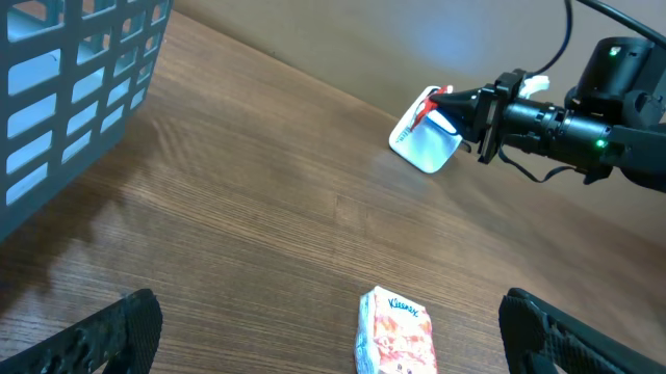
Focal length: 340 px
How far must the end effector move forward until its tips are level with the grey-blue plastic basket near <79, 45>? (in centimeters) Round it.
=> 9 cm
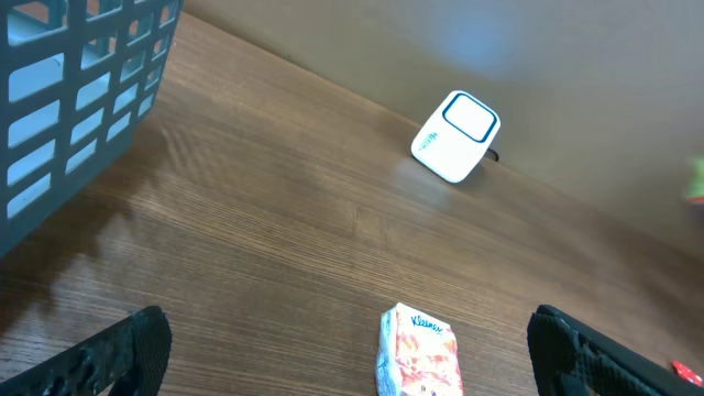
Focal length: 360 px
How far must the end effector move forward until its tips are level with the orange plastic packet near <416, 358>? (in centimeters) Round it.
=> 10 cm
